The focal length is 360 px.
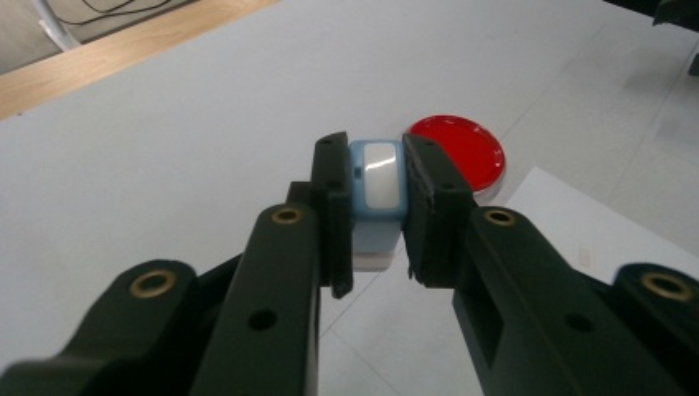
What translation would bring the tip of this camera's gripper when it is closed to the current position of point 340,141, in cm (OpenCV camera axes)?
(-0.8, -1.3, 0.4)

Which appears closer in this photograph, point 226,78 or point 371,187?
point 371,187

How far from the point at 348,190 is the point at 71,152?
273 mm

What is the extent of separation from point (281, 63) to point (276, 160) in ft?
0.403

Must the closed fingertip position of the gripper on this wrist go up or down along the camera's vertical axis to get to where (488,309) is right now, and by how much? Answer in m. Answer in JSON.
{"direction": "down", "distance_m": 0.029}

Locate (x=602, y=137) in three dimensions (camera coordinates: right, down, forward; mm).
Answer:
(221, -53, 310)

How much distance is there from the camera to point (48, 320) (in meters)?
0.193

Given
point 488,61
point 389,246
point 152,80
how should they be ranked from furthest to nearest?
point 488,61 → point 152,80 → point 389,246

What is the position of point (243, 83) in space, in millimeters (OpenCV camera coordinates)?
(-96, -103, 320)

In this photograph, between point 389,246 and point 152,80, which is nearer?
point 389,246

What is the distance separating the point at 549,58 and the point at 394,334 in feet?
1.125

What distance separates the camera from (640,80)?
14.42 inches

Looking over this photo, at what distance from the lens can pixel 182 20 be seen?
39.9 centimetres

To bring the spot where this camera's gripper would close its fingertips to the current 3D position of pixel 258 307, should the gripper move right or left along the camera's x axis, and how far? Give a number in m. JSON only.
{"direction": "left", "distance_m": 0.019}

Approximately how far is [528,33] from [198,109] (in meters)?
0.366

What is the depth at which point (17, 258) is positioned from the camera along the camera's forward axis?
0.698 ft

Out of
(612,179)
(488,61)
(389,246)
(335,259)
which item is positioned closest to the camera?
(335,259)

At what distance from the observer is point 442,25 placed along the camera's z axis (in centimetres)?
40.3

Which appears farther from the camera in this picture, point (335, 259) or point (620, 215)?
point (620, 215)

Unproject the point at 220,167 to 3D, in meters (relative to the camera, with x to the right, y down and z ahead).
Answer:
(-0.095, -0.023, 0.263)

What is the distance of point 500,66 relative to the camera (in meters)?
0.363

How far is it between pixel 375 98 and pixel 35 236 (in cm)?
26.6

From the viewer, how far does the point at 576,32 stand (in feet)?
1.361

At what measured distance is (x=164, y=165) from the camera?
0.261m

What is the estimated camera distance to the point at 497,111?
12.64 inches

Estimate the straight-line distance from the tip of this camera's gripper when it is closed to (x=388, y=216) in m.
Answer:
0.013

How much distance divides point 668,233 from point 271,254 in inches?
12.11
